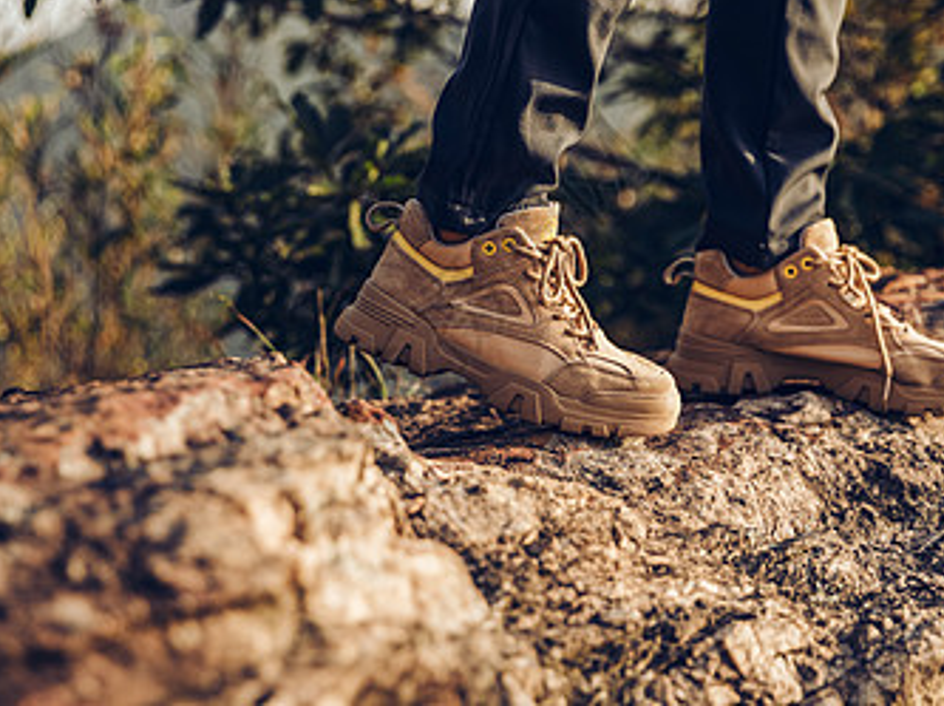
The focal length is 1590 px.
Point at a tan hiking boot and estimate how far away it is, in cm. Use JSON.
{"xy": [508, 324], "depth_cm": 131.0}
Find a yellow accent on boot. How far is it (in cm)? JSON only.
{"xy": [735, 299], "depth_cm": 145.8}
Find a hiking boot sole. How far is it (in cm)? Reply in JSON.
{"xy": [494, 384], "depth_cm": 131.8}
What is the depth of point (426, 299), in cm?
133.0
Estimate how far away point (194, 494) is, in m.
0.937
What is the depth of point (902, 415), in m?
1.465
